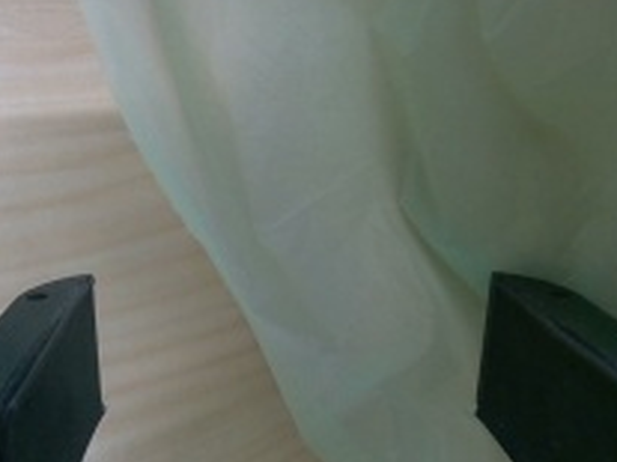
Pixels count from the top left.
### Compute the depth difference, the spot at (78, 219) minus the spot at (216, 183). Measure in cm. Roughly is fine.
Roughly 4 centimeters farther from the camera.

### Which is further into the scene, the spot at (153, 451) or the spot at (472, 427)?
The spot at (153, 451) is further away.

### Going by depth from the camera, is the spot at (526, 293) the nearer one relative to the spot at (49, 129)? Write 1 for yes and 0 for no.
1

